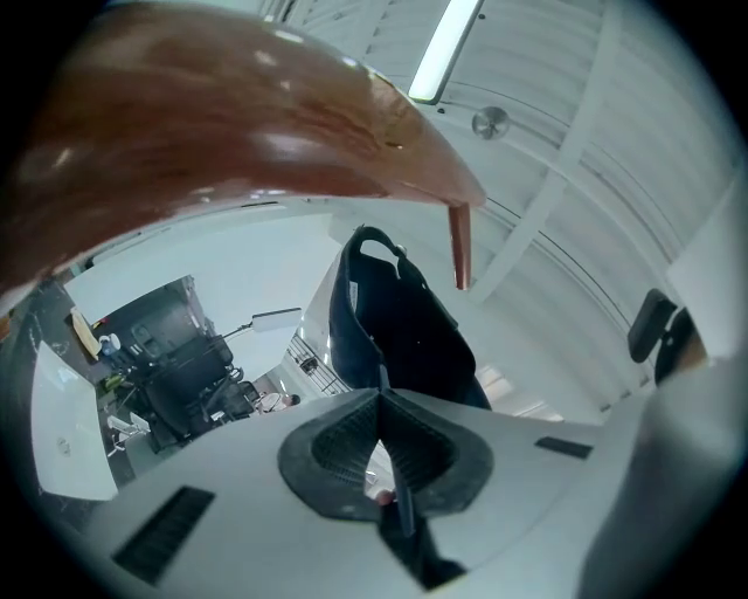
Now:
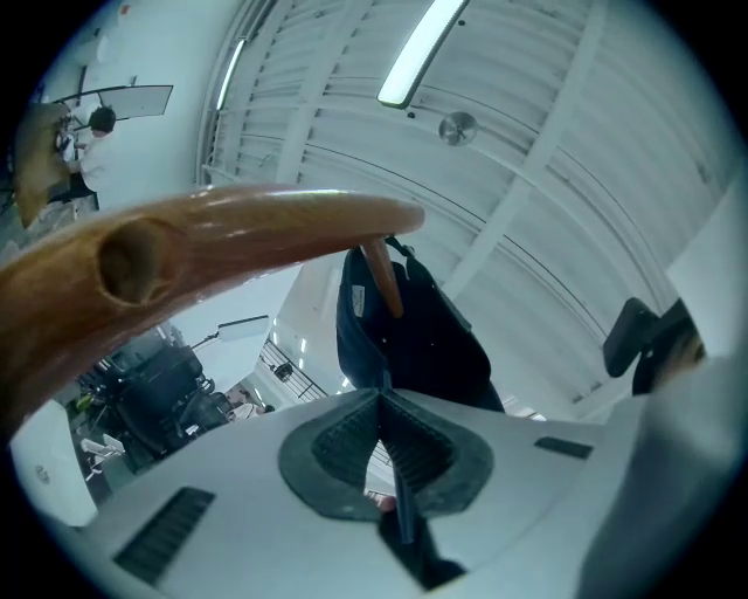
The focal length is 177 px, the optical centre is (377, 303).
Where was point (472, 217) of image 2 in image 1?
[507, 212]
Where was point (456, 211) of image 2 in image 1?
[490, 206]
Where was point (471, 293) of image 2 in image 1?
[505, 291]
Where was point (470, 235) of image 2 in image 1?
[505, 231]
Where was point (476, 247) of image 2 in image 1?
[510, 243]
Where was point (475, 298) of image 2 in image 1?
[508, 297]
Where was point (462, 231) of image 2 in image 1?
[496, 226]
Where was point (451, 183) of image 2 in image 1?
[485, 177]
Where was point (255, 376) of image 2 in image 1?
[281, 368]
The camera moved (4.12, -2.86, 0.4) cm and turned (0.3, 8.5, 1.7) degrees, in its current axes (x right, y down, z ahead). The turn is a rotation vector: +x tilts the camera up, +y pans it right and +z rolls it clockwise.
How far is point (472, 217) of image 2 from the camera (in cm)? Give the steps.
In image 1: (507, 212)
Lens distortion: too large to triangulate
Estimated depth ~ 111.1 cm
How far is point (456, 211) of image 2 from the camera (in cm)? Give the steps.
In image 1: (490, 206)
Lens distortion: too large to triangulate
Estimated depth ~ 114.7 cm
